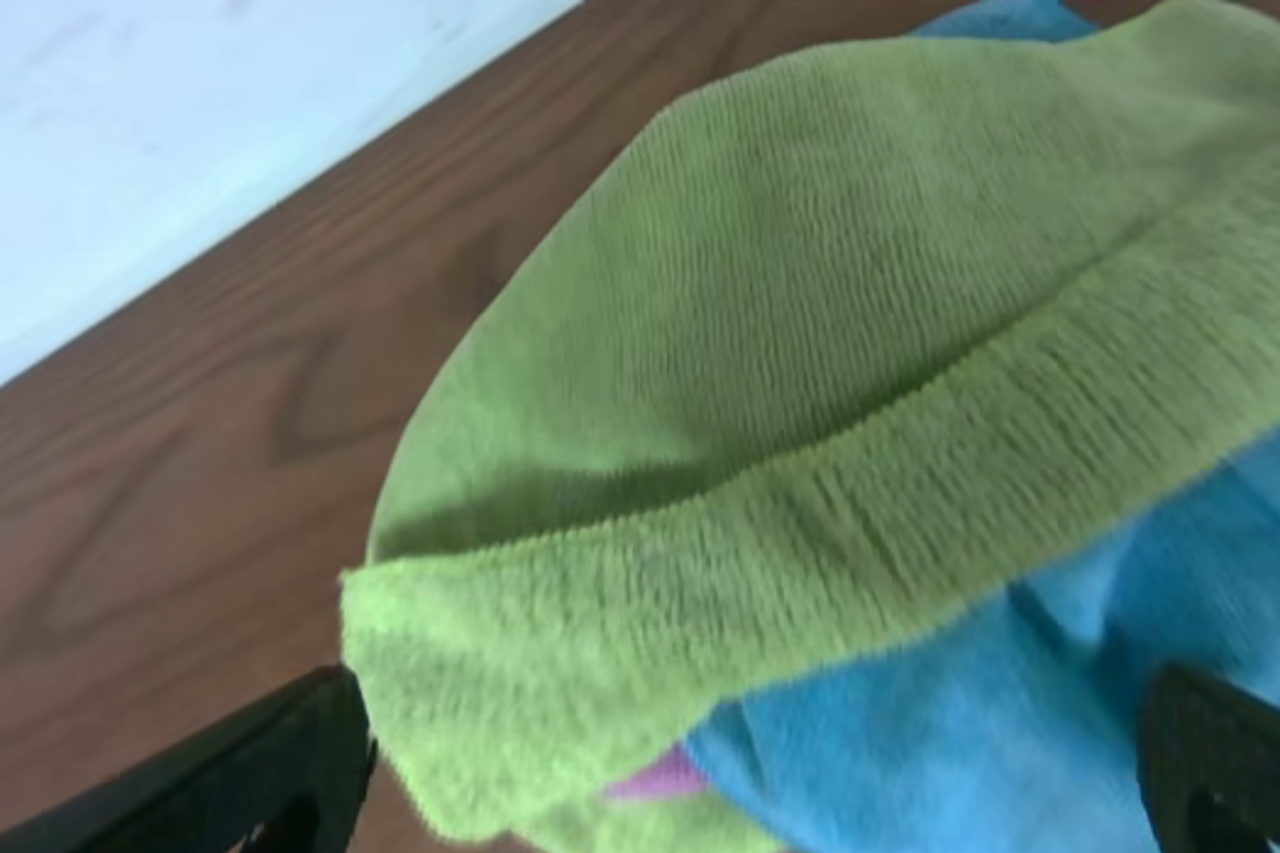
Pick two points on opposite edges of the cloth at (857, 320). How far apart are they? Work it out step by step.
Physical span ≈ 12.4 cm
Opposite edges: (687, 100), (1044, 563)
Span in pixels = √((1044 − 687)² + (563 − 100)²) = 585 px
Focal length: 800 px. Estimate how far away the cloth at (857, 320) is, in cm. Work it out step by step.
Depth = focal length × physical span ÷ span in pixels = 800 × 12.4 ÷ 585 = 17.0 cm
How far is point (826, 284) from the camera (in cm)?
16.4
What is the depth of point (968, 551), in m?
0.14
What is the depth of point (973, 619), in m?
0.16
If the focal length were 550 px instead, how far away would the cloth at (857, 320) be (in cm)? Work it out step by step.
Depth = focal length × physical span ÷ span in pixels = 550 × 12.4 ÷ 585 = 11.7 cm
